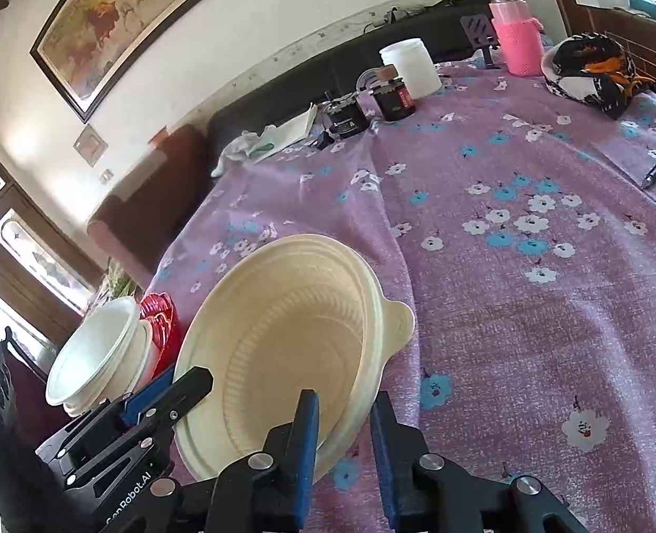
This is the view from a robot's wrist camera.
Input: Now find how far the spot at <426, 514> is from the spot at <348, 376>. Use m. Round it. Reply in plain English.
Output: A string stretched from the spot at <348, 376> to the spot at <426, 514> would measure 0.10 m.
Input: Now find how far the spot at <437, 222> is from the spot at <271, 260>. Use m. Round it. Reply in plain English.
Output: A string stretched from the spot at <271, 260> to the spot at <437, 222> would measure 0.16 m.
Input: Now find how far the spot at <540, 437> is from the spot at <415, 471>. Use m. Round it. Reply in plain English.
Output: A string stretched from the spot at <415, 471> to the spot at <540, 437> would measure 0.11 m.
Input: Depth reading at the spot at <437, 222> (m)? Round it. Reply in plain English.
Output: The depth of the spot at <437, 222> is 0.27 m.
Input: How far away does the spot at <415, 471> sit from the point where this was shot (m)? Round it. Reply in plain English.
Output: The estimated depth of the spot at <415, 471> from the camera is 0.07 m.
